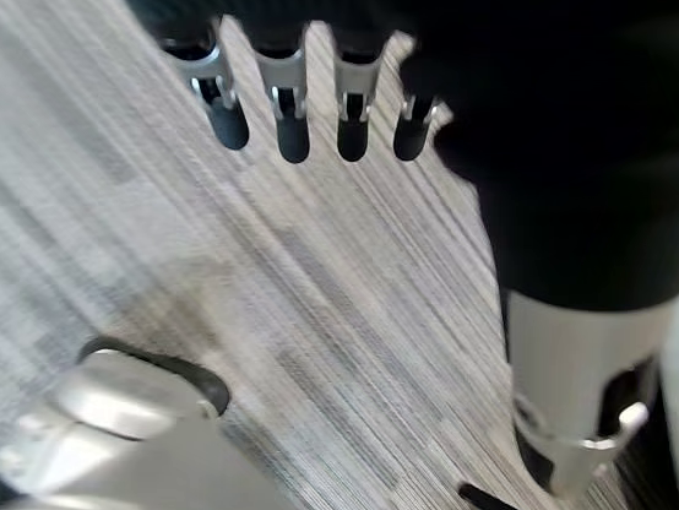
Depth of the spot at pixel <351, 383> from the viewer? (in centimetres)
Approx. 56.5 cm.
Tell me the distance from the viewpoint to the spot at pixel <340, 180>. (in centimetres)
Approx. 62.4 cm.
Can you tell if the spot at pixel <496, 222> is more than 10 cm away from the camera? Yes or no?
No.
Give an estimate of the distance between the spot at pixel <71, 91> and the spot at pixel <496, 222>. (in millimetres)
Approx. 623 mm.
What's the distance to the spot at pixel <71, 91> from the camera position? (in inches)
Approx. 20.6 in.
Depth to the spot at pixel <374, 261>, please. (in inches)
Approx. 24.2 in.
